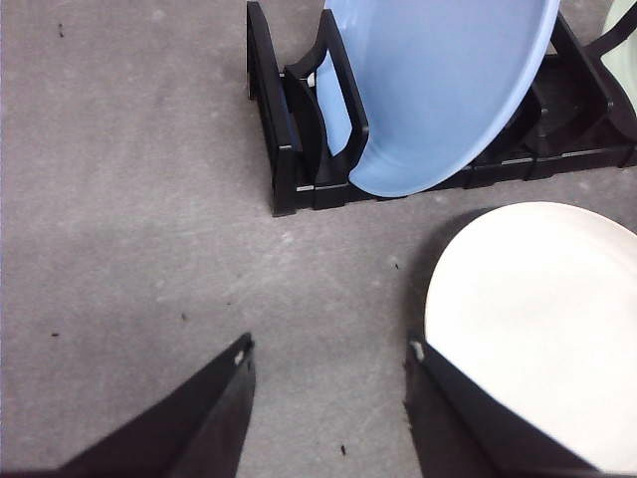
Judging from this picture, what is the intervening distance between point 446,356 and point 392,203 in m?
0.119

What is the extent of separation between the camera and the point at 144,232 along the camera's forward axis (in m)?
0.305

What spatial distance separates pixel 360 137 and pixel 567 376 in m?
0.208

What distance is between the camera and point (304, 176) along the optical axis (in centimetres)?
31.7

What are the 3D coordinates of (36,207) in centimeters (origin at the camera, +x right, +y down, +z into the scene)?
(-19.6, -2.0, 30.1)

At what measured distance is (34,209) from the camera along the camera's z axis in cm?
30.1

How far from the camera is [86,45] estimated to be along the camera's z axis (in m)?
0.366

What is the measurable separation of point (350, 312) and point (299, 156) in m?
0.117

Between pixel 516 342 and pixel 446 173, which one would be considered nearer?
pixel 446 173

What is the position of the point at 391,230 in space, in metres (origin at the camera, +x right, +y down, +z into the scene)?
(0.045, -0.006, 0.335)

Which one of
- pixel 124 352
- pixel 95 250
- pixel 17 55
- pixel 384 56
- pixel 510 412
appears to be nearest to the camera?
pixel 510 412

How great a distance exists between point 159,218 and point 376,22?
21.2cm

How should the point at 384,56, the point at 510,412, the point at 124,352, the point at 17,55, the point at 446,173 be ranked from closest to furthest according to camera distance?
the point at 510,412, the point at 446,173, the point at 124,352, the point at 384,56, the point at 17,55

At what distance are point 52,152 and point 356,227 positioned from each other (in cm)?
22.2

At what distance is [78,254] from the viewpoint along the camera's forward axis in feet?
0.958

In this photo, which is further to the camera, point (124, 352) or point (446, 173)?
point (124, 352)

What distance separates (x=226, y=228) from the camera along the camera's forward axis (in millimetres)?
316

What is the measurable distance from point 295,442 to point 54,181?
235mm

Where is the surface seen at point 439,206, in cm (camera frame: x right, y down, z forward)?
(8.4, -2.5, 35.1)

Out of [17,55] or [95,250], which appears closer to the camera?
[95,250]

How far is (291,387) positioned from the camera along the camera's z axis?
27.7cm

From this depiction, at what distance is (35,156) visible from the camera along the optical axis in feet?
1.040

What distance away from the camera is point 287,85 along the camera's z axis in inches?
13.63
